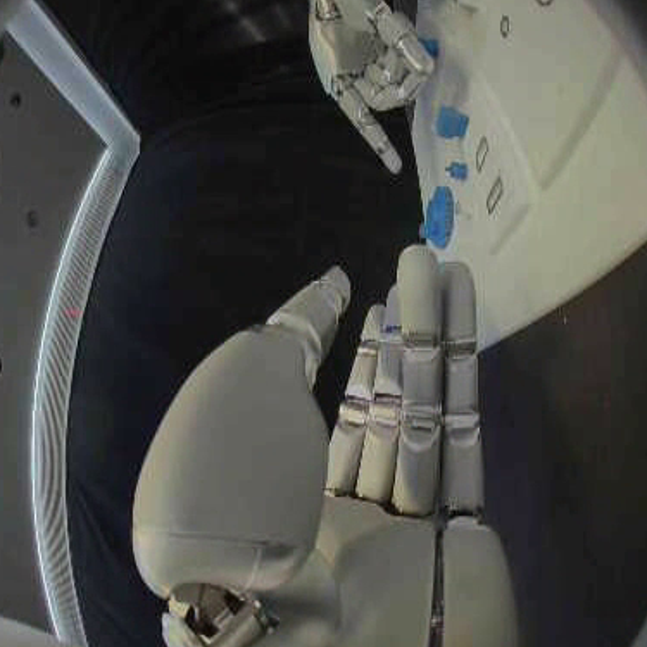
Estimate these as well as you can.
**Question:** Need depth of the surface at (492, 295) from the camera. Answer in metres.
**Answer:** 0.165

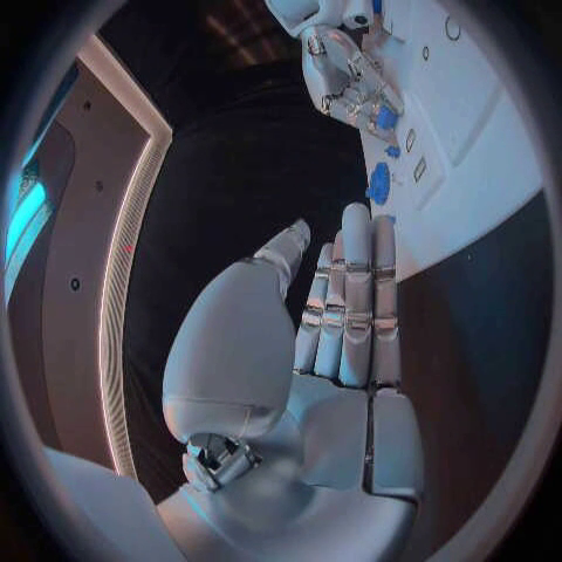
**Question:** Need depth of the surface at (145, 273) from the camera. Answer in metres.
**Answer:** 0.851

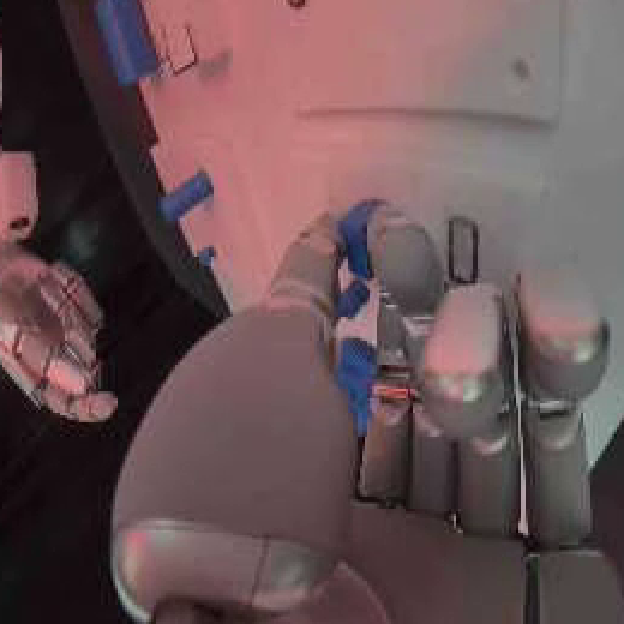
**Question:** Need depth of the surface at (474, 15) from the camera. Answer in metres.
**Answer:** 0.065

